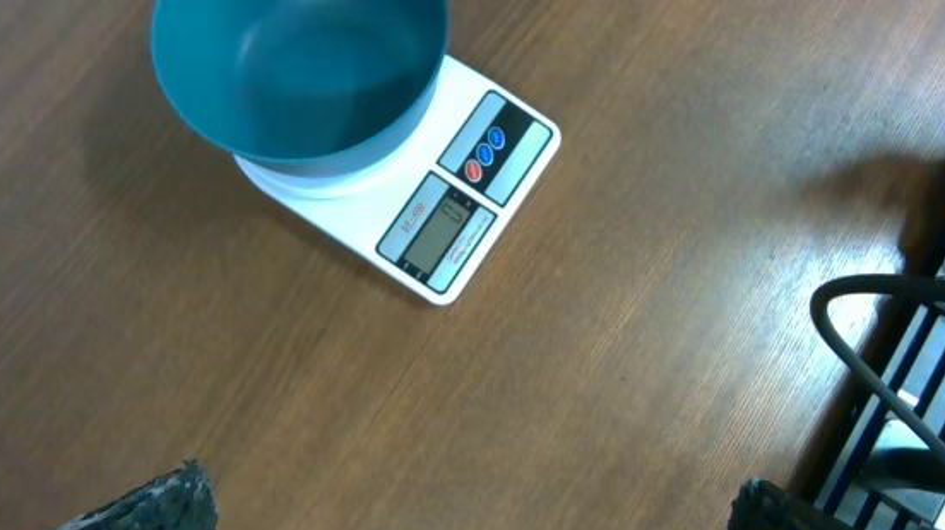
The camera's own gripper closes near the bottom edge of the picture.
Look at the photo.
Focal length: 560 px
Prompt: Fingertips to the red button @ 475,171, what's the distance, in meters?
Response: I estimate 0.314 m.

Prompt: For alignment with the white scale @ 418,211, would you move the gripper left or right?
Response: Left!

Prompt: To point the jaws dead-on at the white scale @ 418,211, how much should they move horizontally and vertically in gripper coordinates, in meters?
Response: It's 0.043 m to the left and 0.034 m down in the gripper's frame.

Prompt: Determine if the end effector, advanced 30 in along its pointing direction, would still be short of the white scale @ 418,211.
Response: No.

